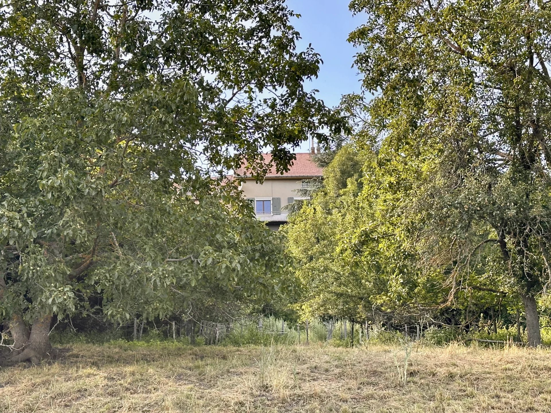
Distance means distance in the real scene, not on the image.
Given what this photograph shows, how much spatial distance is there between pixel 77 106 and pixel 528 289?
10.3 metres

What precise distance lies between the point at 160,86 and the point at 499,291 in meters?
10.2

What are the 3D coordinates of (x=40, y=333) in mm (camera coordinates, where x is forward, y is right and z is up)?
(10383, -4620, -2506)

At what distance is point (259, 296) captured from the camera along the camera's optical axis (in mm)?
9445

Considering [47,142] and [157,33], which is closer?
[47,142]

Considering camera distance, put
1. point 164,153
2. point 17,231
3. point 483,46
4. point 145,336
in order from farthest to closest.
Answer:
point 145,336 → point 483,46 → point 164,153 → point 17,231

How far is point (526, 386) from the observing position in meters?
7.31

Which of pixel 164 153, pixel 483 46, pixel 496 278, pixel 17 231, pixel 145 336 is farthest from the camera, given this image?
pixel 145 336

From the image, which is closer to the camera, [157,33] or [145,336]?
[157,33]

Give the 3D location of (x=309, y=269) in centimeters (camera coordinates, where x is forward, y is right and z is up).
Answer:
(2017, 129, -240)

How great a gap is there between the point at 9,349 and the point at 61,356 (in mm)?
1211

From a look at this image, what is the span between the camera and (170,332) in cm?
1817

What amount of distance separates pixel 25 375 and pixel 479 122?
974cm

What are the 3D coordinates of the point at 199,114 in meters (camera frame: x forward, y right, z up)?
(8.58, -1.24, 1.51)

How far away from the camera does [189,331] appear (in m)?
17.8

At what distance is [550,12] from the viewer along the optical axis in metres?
9.39

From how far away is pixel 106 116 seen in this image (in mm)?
7770

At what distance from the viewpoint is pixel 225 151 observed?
10.1 m

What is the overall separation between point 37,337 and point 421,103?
9.15m

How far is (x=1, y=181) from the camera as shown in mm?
8828

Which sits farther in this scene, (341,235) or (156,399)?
(341,235)

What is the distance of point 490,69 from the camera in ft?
36.4

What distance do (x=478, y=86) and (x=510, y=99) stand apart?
2.37 ft
